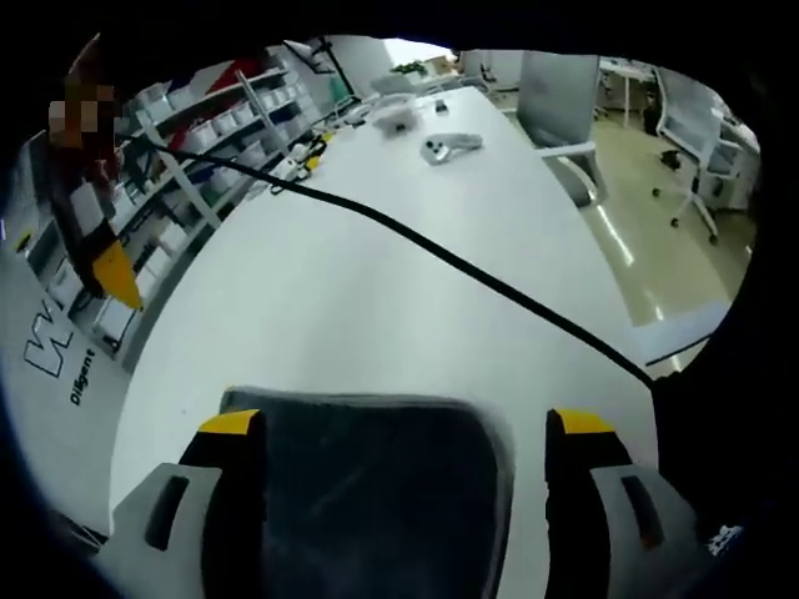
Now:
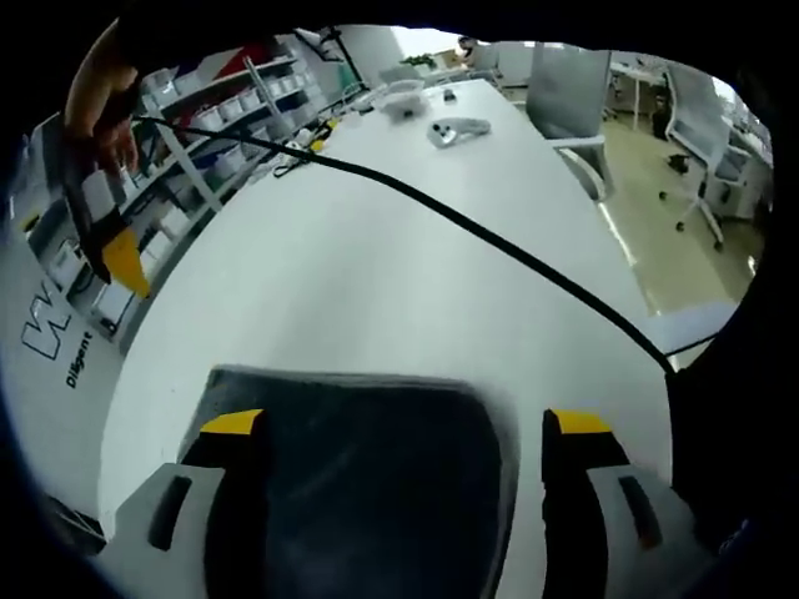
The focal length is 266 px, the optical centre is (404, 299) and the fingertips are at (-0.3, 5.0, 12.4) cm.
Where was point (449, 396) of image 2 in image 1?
[448, 413]
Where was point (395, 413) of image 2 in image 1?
[400, 430]
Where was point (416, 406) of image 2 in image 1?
[419, 423]
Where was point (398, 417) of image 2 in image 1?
[403, 433]
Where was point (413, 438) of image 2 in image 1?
[417, 452]
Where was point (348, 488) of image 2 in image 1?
[361, 499]
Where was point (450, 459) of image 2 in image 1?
[451, 470]
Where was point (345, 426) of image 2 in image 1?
[355, 443]
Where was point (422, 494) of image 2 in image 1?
[427, 502]
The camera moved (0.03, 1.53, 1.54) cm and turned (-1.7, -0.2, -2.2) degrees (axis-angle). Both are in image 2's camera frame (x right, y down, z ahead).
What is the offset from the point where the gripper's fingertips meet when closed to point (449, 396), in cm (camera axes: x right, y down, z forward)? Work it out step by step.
Match in image 1: (448, 413)
Lens distortion: too large to triangulate
Depth by eye ≈ 16.5 cm
Right of the camera ≈ 3.0 cm
Down from the camera ≈ 6.4 cm
From the fingertips = (right, down, depth) - fingertips = (3.0, 6.4, 16.5) - (-0.3, 5.0, 12.4) = (3.3, 1.4, 4.1) cm
Would closing now pinch that exact spot? no
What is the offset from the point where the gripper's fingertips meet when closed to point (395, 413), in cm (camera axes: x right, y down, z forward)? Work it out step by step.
Match in image 1: (400, 430)
Lens distortion: small
Corrected for the turn = (400, 430) rotated by (1.7, 0.2, 2.2) degrees = (396, 420)
Shift in y = 420 - 413 = 7 px, too small to triangulate
Depth by eye ≈ 17.1 cm
Right of the camera ≈ -0.6 cm
Down from the camera ≈ 7.9 cm
From the fingertips = (right, down, depth) - fingertips = (-0.6, 7.9, 17.1) - (-0.3, 5.0, 12.4) = (-0.3, 2.9, 4.7) cm
Would closing now pinch that exact spot? no
